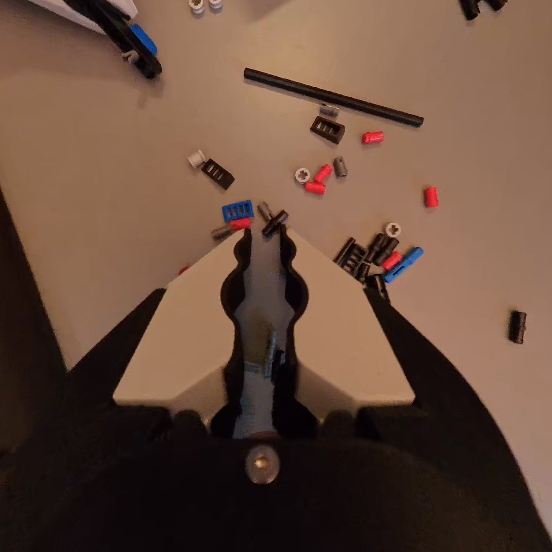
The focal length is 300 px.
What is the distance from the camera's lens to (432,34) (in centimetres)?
15.2

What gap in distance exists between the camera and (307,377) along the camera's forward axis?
2.82 inches

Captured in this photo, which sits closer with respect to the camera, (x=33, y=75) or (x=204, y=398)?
(x=204, y=398)

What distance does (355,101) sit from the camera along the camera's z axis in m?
0.150

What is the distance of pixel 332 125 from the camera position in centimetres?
15.1

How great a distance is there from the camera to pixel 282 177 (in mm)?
156

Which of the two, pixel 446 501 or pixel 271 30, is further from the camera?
pixel 271 30

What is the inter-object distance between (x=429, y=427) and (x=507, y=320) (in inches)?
5.34

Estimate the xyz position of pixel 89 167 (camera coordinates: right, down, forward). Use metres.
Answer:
(-0.102, -0.060, 0.154)

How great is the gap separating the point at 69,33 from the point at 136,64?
0.050 m

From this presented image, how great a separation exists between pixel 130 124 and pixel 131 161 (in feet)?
0.067

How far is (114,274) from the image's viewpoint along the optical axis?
158 mm

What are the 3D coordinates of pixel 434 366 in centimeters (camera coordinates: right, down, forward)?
(3.7, 2.1, 7.3)

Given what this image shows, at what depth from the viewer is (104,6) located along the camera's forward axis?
0.128 metres

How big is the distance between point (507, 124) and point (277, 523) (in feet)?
0.661

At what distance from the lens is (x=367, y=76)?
0.153 metres

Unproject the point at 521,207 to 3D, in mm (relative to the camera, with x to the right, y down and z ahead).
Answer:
(128, -37, 159)

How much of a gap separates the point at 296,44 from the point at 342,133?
5.6 cm

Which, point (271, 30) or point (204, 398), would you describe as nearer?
point (204, 398)

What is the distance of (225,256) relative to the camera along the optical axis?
4.24 inches

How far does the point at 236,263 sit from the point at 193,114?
10.1 centimetres
